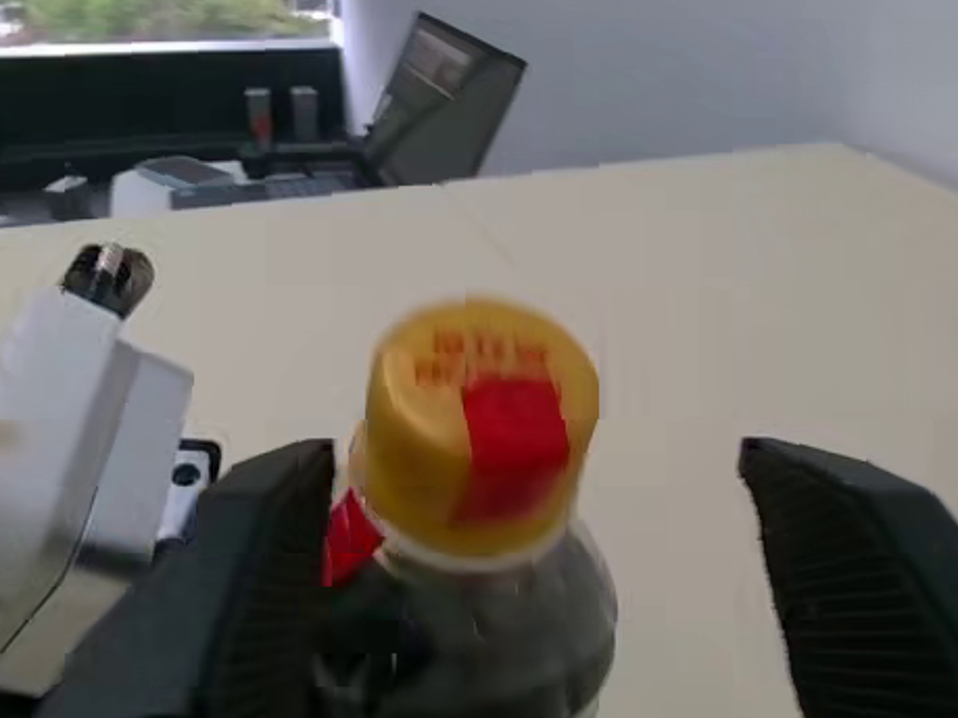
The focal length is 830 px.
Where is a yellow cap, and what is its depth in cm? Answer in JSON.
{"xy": [468, 458], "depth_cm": 9.5}
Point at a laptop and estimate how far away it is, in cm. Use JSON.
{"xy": [449, 94], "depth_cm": 92.4}
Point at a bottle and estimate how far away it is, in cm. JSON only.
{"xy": [462, 662], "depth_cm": 11.6}
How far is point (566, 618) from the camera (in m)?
0.123
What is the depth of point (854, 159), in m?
0.759
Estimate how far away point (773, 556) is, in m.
0.096
